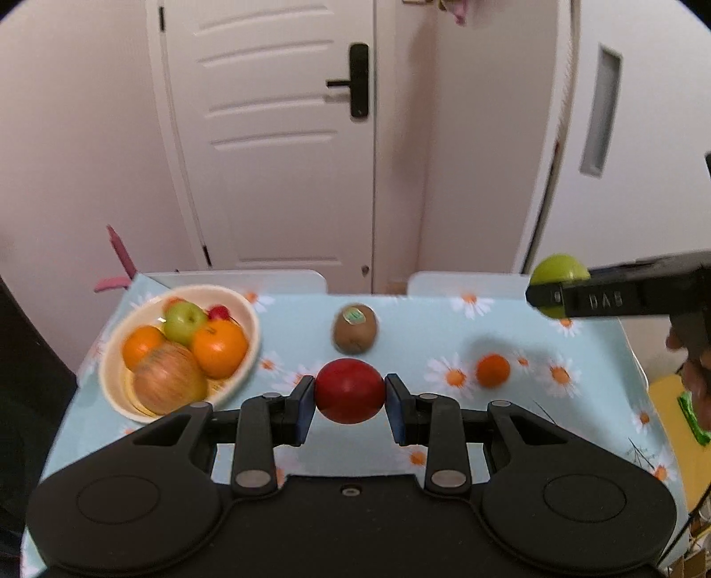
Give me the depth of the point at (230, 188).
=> Around 122.7 centimetres.
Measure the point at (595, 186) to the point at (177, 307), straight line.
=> Around 59.1 centimetres.
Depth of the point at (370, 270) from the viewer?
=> Around 149.0 centimetres.
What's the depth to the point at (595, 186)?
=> Around 37.4 centimetres.
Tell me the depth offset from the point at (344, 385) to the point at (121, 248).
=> Around 36.2 centimetres.
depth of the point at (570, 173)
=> Around 36.9 centimetres.
